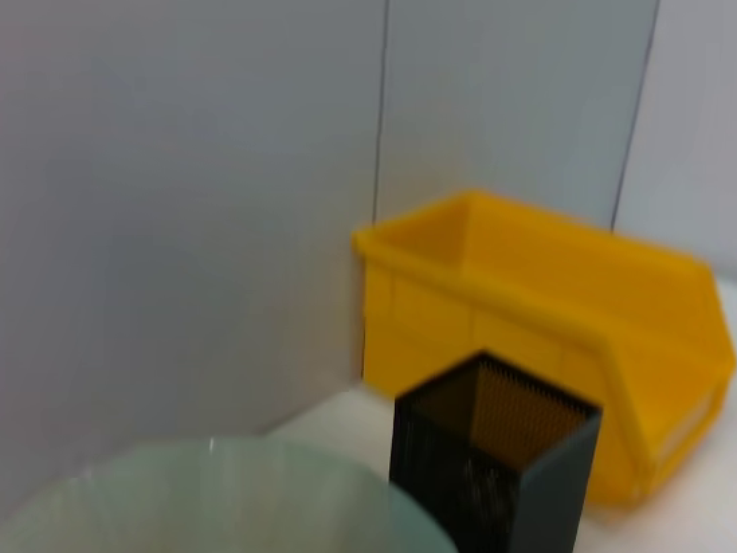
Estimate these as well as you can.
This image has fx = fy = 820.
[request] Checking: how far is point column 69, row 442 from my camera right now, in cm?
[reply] 41.2cm.
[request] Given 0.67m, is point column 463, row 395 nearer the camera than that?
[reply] Yes.
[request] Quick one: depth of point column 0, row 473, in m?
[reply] 0.386m.
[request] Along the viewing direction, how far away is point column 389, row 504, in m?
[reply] 0.397m.
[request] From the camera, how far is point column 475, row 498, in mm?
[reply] 365mm.
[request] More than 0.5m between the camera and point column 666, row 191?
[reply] Yes.
